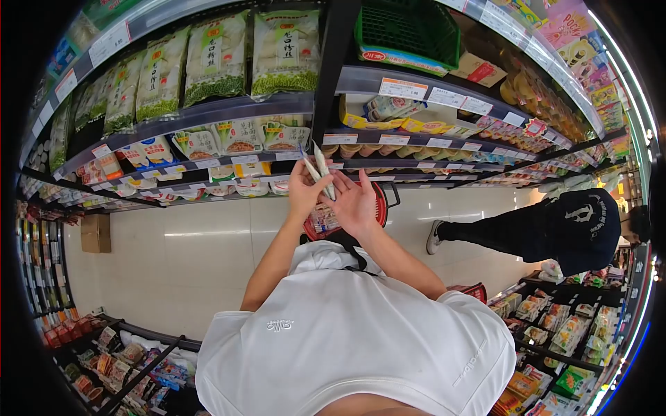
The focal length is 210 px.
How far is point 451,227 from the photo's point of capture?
4.345 feet

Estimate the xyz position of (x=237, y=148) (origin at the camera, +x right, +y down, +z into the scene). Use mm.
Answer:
(-312, -183, 573)

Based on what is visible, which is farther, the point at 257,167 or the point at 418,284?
the point at 257,167

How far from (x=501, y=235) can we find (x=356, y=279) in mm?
1121

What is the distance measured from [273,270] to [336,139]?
0.377 metres

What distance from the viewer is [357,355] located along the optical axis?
0.596 ft

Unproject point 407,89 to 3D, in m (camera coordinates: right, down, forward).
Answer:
(0.125, -0.222, 0.341)

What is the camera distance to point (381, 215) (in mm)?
1181

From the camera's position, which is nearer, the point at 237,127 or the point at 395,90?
the point at 395,90

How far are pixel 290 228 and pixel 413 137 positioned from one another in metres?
0.445

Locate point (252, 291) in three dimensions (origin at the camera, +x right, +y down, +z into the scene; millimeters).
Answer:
(-186, 176, 399)

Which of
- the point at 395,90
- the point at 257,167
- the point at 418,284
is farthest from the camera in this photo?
the point at 257,167

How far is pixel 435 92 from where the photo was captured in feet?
1.132

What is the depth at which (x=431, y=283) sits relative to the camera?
41.1 centimetres

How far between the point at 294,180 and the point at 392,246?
0.795ft

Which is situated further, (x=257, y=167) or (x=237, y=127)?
(x=257, y=167)

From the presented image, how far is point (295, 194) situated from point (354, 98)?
0.313 m

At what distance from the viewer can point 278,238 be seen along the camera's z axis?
1.428 feet

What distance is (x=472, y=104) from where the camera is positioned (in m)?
0.366

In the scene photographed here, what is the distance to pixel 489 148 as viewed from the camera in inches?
26.36

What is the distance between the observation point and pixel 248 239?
1305mm

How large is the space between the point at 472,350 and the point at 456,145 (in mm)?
658

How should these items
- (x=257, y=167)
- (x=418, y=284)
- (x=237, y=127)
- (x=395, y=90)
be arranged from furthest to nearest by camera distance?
(x=257, y=167), (x=237, y=127), (x=418, y=284), (x=395, y=90)
